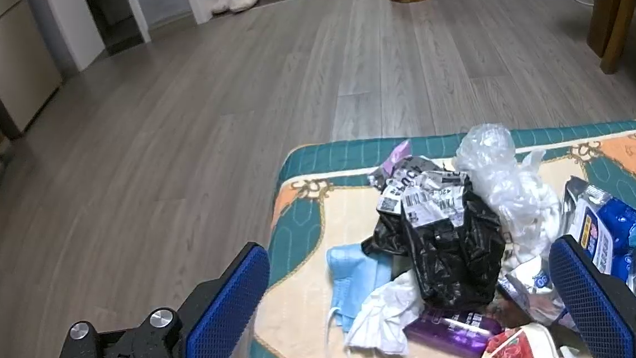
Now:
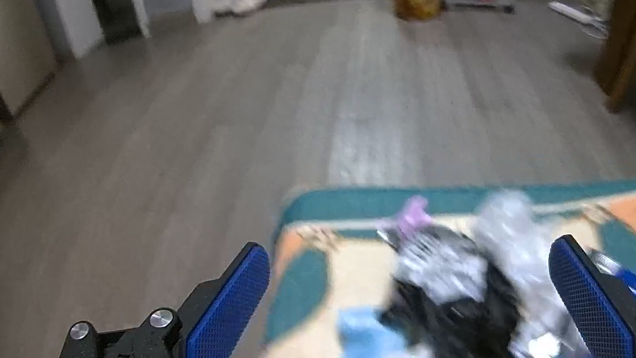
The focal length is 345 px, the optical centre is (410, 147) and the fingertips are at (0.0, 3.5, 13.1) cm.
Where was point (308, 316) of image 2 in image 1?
[300, 260]
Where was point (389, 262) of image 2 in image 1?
[376, 201]
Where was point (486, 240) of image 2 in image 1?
[468, 171]
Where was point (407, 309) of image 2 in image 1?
[390, 238]
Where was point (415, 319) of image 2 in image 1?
[398, 246]
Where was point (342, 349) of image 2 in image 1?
[332, 287]
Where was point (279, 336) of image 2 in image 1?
[273, 283]
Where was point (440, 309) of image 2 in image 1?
[421, 234]
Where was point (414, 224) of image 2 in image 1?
[397, 161]
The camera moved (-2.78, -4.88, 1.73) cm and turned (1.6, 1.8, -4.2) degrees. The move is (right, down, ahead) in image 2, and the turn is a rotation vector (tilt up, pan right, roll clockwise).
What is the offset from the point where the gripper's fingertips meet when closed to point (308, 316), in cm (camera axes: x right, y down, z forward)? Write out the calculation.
Match in image 1: (300, 260)
Lens distortion: too large to triangulate
Depth ≈ 28.5 cm
Right of the camera ≈ -9.6 cm
Down from the camera ≈ 15.8 cm
Offset = (right, down, depth) - fingertips = (-9.6, 15.8, 28.5) - (0.0, 3.5, 13.1) = (-9.6, 12.3, 15.4) cm
Between the fingers? no
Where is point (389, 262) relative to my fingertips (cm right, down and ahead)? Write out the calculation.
Match in image 1: (376, 201)
Lens distortion: small
Without the rotation = (376, 201) rotated by (-1.6, -1.8, 4.2) degrees = (361, 208)
Disparity in y = 208 - 262 = -54 px
Pixels from centre = 208 - 147 = 61 px
Depth = (focal length × move down - pixels from centre × move ahead) / disparity = (345 × (-4.88) - 61 × 1.73) / (-54) = (-1683.6 - 105.53) / (-54) = -1789.13 / (-54) = 33.1 cm
Right of the camera ≈ -2.1 cm
Down from the camera ≈ 11.5 cm
Offset = (right, down, depth) - fingertips = (-2.1, 11.5, 33.1) - (0.0, 3.5, 13.1) = (-2.1, 8.0, 20.0) cm
Between the fingers? no
